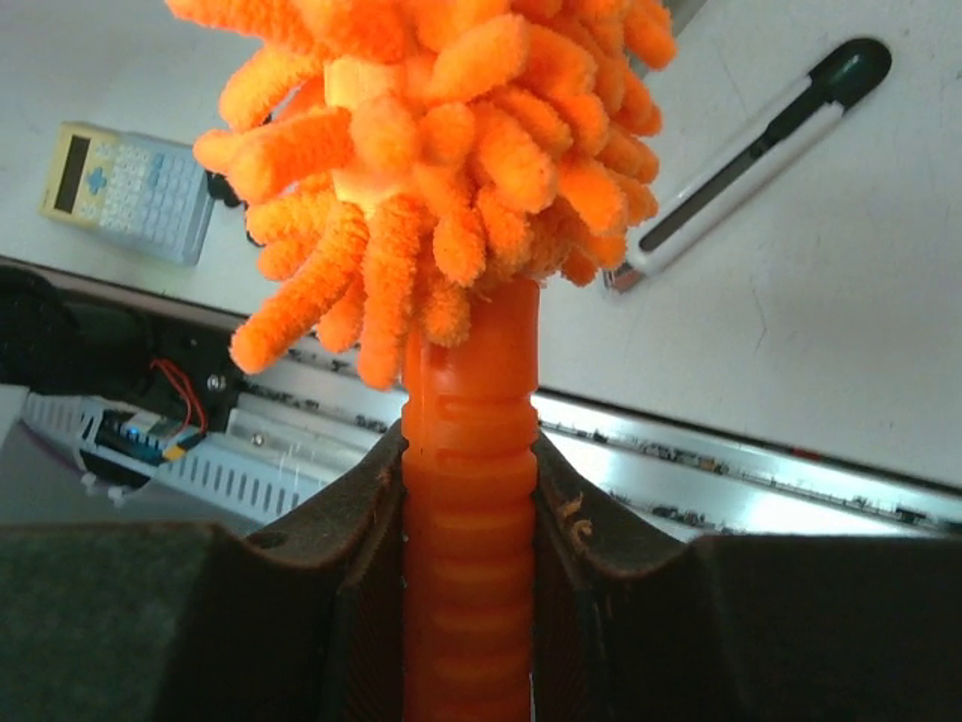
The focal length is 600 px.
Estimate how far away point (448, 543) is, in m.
0.100
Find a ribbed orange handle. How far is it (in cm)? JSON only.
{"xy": [469, 424], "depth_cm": 10.1}
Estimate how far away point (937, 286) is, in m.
0.274
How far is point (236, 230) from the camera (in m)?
0.418
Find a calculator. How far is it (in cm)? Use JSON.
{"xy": [131, 188], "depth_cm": 43.3}
